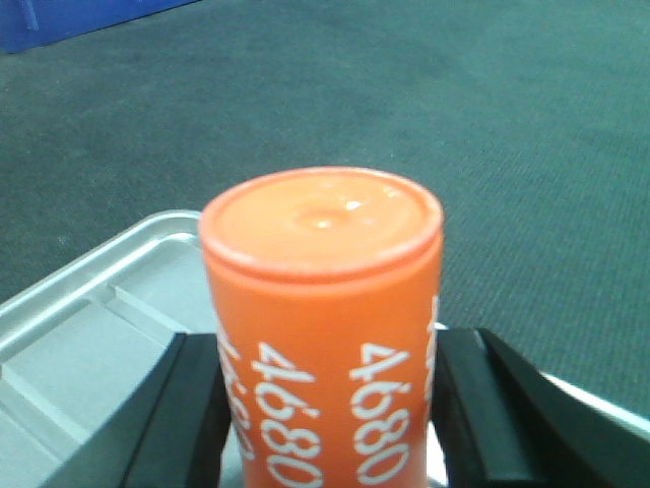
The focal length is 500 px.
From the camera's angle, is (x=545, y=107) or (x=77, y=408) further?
(x=545, y=107)

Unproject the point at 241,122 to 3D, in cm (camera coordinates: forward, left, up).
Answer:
(29.9, 5.0, 6.2)

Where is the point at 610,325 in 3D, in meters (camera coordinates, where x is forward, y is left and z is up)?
(0.182, -0.102, -0.035)

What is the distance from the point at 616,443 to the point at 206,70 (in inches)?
13.68

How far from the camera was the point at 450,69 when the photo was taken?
0.38 metres

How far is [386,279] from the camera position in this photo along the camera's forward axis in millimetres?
76

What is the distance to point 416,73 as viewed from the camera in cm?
37.2

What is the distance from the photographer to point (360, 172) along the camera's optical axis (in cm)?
10.1

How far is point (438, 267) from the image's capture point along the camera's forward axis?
0.09m

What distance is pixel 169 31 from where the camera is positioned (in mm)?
426

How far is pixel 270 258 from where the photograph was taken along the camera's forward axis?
76 mm

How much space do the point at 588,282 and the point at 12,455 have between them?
201mm

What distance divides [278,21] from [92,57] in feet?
0.55

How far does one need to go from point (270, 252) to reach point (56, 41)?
405mm

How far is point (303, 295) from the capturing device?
7.4 cm

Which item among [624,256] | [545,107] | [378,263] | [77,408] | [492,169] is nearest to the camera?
[378,263]

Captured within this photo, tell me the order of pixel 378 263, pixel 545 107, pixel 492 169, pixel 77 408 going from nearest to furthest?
1. pixel 378 263
2. pixel 77 408
3. pixel 492 169
4. pixel 545 107

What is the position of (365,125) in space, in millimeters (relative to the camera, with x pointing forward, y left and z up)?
(303, -24, 61)

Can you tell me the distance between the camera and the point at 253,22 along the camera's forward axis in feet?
1.50

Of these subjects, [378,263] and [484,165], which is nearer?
[378,263]

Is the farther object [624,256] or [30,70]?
[30,70]

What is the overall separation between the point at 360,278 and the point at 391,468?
4.1 centimetres
